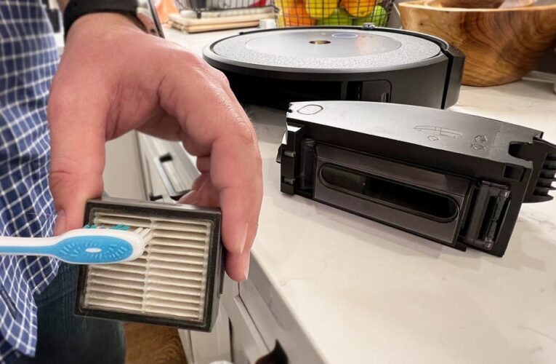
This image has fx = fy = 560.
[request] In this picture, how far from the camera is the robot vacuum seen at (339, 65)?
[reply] The depth is 67.2 centimeters.
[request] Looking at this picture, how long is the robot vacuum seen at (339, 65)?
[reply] I make the robot vacuum seen at (339, 65) about 32.4 centimeters.
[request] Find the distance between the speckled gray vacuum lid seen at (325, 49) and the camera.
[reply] Maybe 78.4 centimeters.
